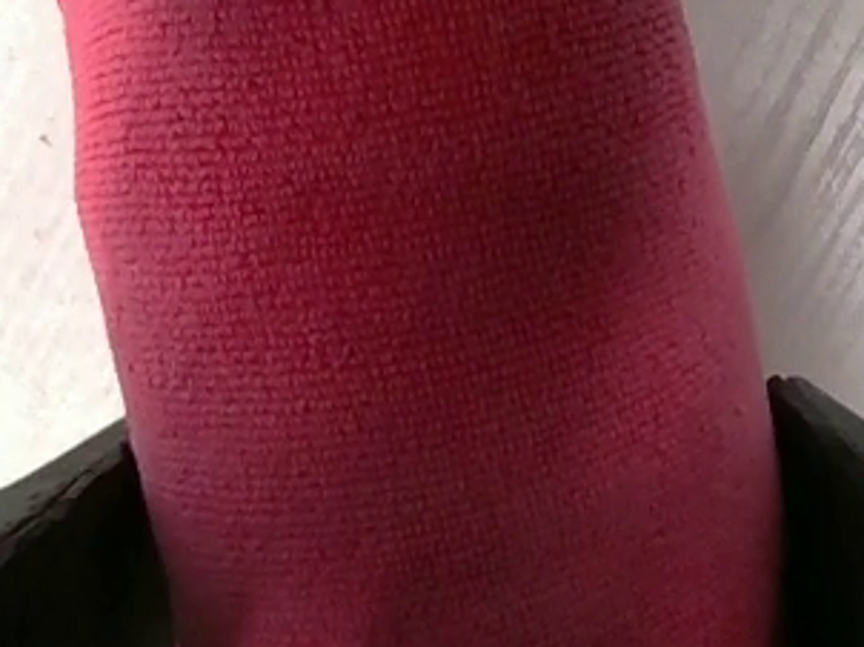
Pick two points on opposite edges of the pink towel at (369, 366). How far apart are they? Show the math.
Actual size ≈ 6.3 cm
Edge pixels: (131, 420), (742, 283)
Apparent size = √((742 - 131)² + (420 - 283)²) = 626 px
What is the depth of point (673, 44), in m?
0.112
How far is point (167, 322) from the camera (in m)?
0.103
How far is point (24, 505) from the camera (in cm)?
10.0
